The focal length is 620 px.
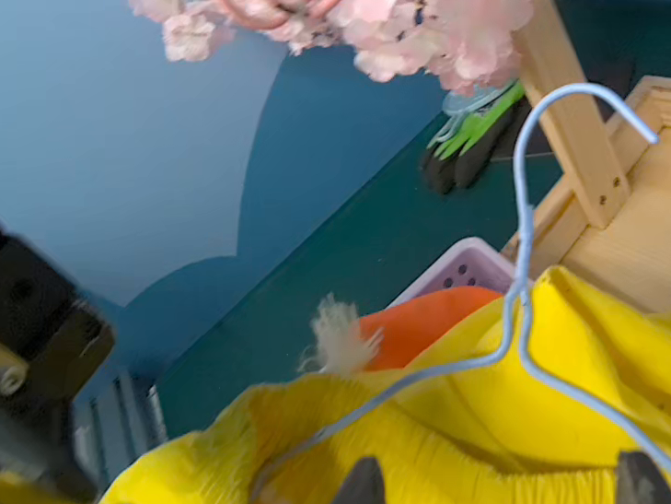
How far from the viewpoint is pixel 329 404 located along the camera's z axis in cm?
29.5

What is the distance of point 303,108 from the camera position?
811mm

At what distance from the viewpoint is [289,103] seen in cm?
80.4

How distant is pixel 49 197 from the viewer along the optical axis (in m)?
0.76

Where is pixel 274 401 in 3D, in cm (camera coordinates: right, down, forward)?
(-2.1, 5.6, 28.6)

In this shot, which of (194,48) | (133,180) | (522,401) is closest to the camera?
(522,401)

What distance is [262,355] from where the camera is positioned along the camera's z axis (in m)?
0.72

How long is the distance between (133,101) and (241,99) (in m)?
0.12

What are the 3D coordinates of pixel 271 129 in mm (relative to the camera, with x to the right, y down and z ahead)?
(-74, -147, 809)

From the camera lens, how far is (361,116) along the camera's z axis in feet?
2.75

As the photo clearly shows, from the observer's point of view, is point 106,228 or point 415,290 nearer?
point 415,290

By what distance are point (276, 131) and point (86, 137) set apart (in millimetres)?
203

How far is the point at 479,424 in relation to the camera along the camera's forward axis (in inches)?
10.23

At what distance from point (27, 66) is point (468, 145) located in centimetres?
46.4

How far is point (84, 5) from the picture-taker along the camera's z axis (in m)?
0.70

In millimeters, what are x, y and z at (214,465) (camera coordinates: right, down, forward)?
(-41, 74, 272)

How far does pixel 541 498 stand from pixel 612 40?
0.64m

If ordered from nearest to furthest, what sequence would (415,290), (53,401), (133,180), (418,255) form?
(53,401), (415,290), (418,255), (133,180)

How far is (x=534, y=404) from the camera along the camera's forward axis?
0.800ft

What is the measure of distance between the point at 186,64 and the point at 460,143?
326 mm

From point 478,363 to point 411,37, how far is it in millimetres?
197

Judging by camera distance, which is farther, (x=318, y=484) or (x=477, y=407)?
(x=318, y=484)

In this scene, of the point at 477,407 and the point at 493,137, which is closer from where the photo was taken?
the point at 477,407
